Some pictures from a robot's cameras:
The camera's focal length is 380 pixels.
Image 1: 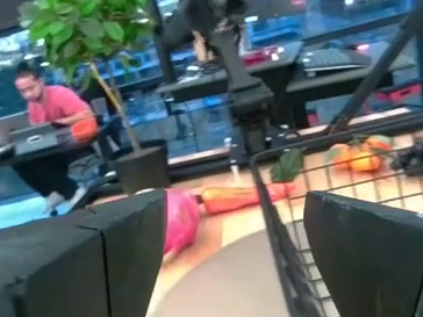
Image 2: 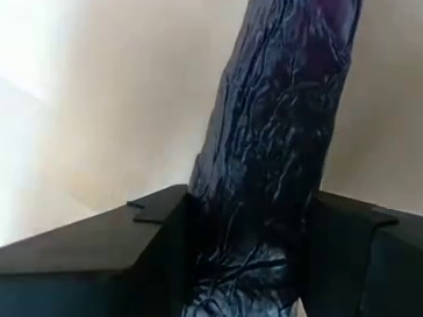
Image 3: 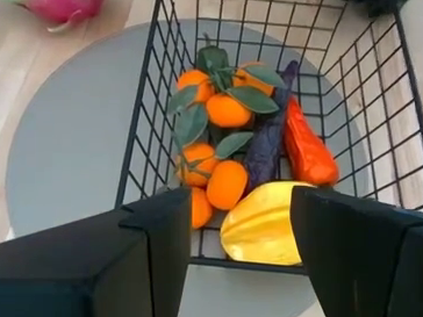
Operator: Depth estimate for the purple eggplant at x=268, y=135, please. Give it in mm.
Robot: about 377 mm
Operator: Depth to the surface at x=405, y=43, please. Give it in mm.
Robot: about 340 mm
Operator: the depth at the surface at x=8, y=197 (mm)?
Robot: about 389 mm
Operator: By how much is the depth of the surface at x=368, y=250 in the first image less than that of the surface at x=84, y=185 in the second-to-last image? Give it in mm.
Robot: 65 mm
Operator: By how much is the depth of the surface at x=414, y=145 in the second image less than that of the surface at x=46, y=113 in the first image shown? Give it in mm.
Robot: 3119 mm
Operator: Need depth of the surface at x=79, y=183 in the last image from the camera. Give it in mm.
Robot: about 400 mm
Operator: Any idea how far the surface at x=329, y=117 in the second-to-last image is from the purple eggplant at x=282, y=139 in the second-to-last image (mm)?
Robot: about 12 mm
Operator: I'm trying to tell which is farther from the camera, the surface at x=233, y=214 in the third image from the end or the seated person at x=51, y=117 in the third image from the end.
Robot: the seated person at x=51, y=117 in the third image from the end
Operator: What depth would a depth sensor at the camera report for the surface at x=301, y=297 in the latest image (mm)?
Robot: about 355 mm
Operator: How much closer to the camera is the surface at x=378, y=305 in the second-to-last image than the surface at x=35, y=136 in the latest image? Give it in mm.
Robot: 357 mm
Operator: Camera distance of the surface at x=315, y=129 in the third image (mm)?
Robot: about 449 mm
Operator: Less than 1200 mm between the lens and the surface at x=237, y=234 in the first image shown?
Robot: yes
